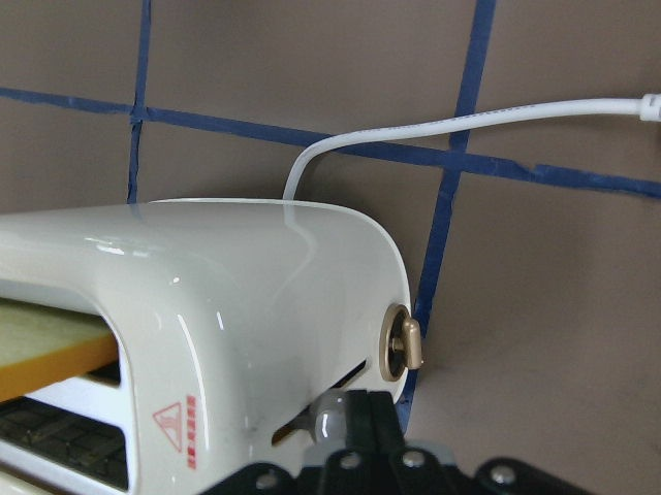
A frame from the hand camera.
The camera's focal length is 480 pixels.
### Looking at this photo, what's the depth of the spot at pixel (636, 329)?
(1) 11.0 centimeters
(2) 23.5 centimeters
(2)

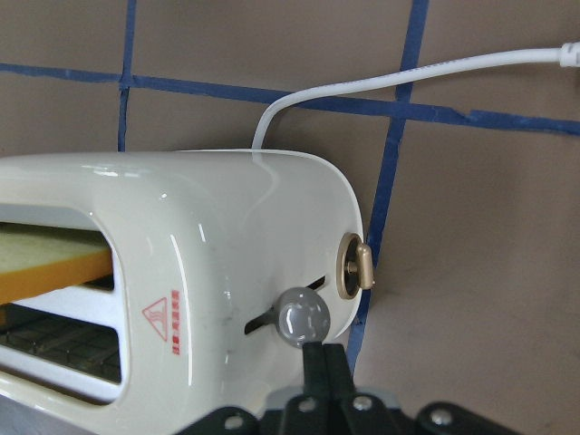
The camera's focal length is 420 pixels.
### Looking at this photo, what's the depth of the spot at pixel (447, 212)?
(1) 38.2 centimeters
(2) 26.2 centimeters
(2)

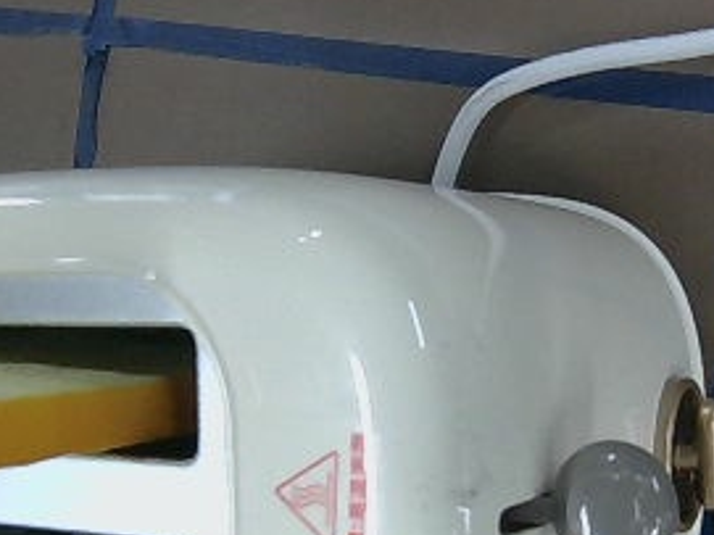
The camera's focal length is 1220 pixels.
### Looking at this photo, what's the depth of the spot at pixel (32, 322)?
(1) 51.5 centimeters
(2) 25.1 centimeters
(2)

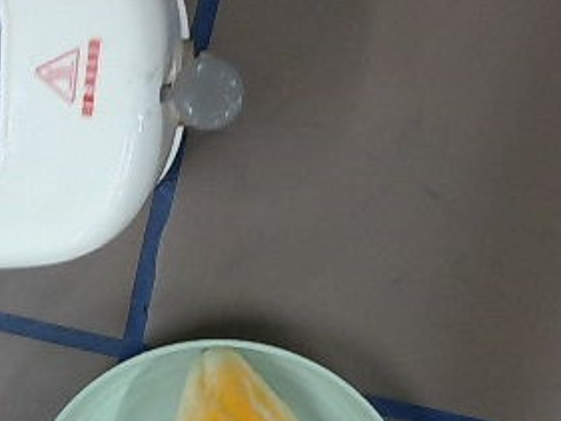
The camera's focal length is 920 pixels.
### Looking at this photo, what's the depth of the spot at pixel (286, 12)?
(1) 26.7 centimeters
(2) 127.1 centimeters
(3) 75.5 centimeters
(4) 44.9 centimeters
(4)

